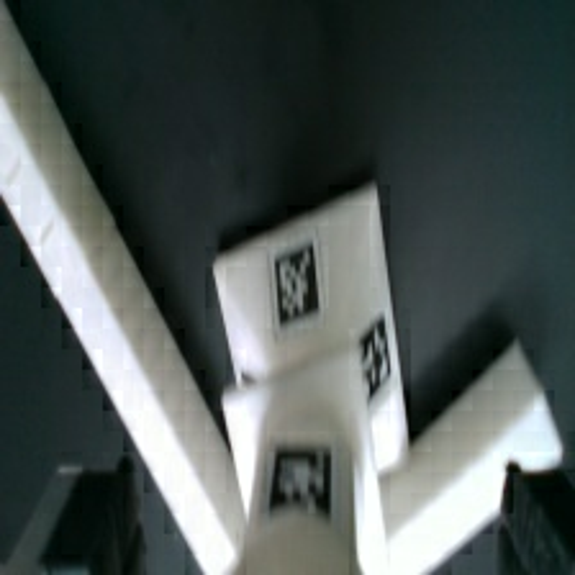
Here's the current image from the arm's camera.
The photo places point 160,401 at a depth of 20.4 cm.
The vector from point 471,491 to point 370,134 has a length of 10.7 cm.
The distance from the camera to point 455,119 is 19.0 cm.
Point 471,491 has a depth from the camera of 19.4 cm.
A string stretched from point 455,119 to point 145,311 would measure 16.4 cm.
